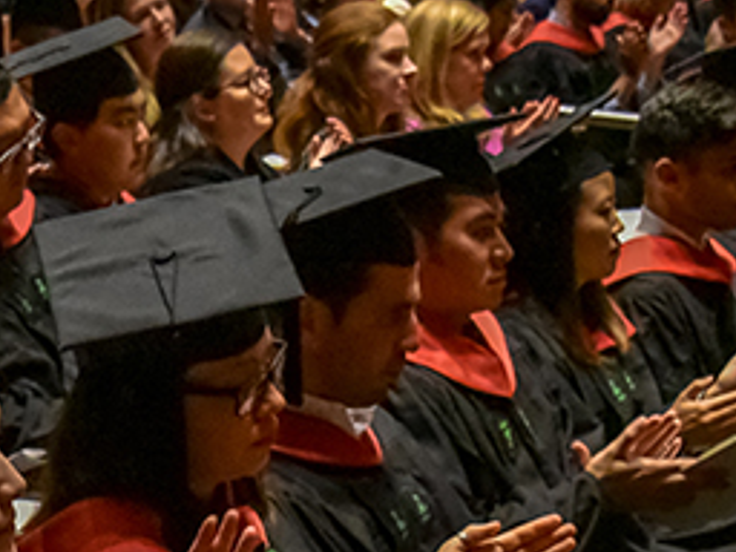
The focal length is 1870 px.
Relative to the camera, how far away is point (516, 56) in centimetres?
896

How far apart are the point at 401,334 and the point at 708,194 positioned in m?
2.01

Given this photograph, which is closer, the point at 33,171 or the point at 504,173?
the point at 504,173

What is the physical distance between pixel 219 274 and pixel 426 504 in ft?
3.19

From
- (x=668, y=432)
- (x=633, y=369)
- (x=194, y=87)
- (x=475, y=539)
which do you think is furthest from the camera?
(x=194, y=87)

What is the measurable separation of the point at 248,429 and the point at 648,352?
239cm

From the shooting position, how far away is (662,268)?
507cm

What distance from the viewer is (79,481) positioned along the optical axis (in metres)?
2.67

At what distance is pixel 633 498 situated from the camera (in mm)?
3842

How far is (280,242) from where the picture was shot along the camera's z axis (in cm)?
289

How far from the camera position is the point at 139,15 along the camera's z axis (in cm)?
724

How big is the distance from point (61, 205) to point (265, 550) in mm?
2590

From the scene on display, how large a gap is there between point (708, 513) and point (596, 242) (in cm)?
79

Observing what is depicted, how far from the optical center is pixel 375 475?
11.3ft

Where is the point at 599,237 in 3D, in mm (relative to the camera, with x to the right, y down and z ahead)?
(542, -89, 4554)

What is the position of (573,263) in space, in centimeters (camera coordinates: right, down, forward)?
(49, -3, 458)

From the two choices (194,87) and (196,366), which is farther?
(194,87)

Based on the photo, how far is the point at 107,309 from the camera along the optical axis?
2658 mm

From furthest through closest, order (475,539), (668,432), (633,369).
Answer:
(633,369) > (668,432) > (475,539)

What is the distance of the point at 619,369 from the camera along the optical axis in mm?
4722

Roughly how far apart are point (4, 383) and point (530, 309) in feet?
4.48

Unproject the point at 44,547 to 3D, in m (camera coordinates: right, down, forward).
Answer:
(-0.46, 0.39, 2.63)

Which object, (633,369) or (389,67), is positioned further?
(389,67)
